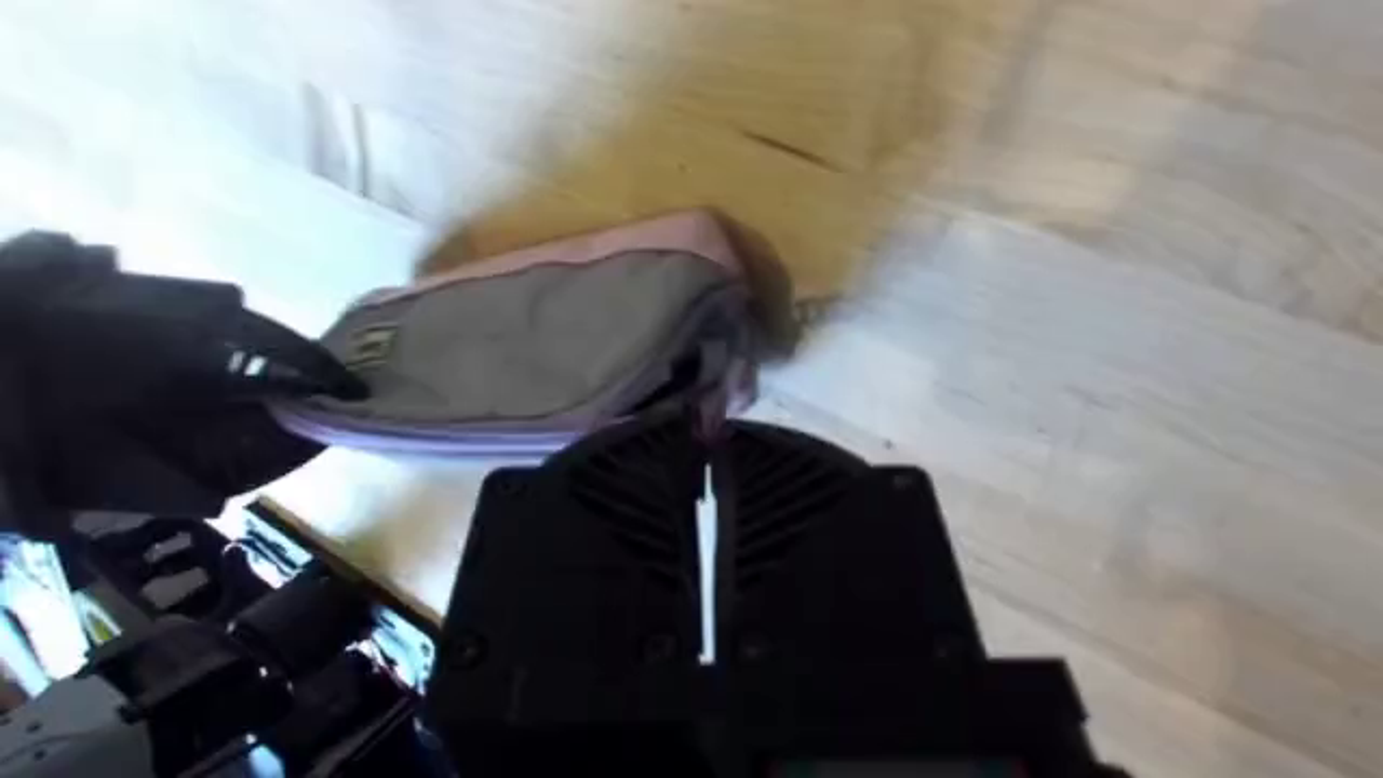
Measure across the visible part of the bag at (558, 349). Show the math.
True span ≈ 19.0 cm
Edge pixels: (278, 415), (749, 306)
Span in pixels = √((749 − 278)² + (415 − 306)²) = 483 px
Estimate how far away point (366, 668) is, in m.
0.588
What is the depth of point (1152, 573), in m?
0.268
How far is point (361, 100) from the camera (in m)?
0.372
